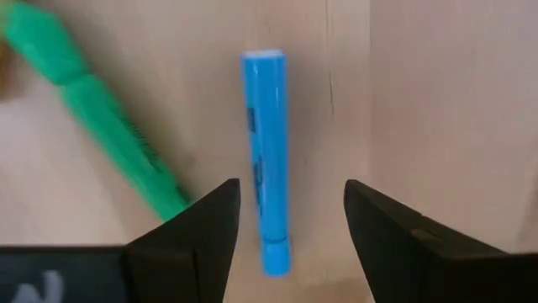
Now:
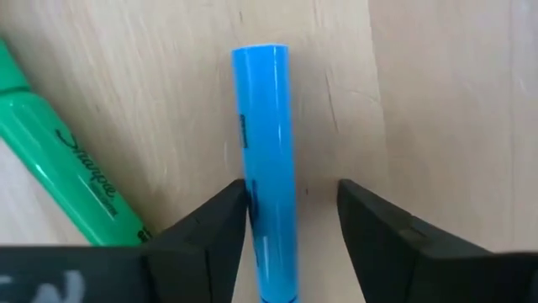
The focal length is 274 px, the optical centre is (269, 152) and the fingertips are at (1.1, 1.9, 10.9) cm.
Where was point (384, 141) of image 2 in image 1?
[370, 130]
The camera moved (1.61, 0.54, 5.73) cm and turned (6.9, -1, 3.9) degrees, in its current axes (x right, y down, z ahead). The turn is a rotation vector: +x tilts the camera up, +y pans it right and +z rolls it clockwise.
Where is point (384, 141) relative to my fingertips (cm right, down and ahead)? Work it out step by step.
Same point in image 1: (370, 130)
Lens distortion: small
Corrected for the turn = (370, 130) rotated by (-6.9, 1, -3.9) degrees = (374, 156)
Parallax in y = 156 - 141 = 15 px
Pixels from centre = 156 - 152 = 4 px
Depth = (focal length * move down - pixels from centre * move ahead) / parallax = (274 * 0.54 - 4 * 5.73) / 15 = (147.96 - 22.92) / 15 = 125.04 / 15 = 8.3 cm
Right of the camera = (x - centre x) * depth / focal length = (384 - 269) * 8.3 / 274 = 3.5 cm
Down from the camera = (y - centre y) * depth / focal length = (141 - 152) * 8.3 / 274 = -0.3 cm
Offset = (right, down, depth) - fingertips = (3.5, -0.3, 8.3) - (1.1, 1.9, 10.9) = (2.4, -2.2, -2.6) cm
Is that point where the fingertips would close? no
